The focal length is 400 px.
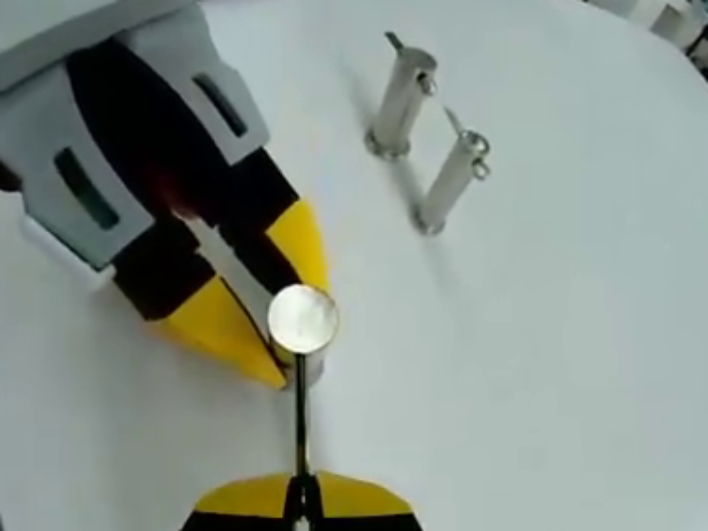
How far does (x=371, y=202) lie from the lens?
207 millimetres

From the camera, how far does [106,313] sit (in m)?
0.156

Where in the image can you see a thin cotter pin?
(298,403)

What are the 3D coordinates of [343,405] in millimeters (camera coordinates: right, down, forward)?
(-3, 59, 160)

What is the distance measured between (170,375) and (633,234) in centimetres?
31.3

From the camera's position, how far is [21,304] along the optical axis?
147mm

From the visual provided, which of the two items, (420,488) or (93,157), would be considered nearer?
(93,157)

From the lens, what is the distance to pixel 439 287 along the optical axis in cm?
19.3

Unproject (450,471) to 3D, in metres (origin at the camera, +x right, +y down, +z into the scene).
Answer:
(0.046, 0.089, 0.156)

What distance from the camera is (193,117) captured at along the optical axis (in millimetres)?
111

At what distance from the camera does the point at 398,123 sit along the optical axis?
201 millimetres

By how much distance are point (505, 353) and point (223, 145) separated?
156mm

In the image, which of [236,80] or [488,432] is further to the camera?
[488,432]

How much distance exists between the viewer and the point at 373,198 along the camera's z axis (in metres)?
0.208

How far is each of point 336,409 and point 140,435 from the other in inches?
3.32

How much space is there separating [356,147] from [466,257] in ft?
0.281

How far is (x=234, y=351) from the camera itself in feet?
0.362

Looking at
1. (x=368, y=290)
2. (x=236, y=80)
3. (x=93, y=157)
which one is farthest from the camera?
(x=368, y=290)
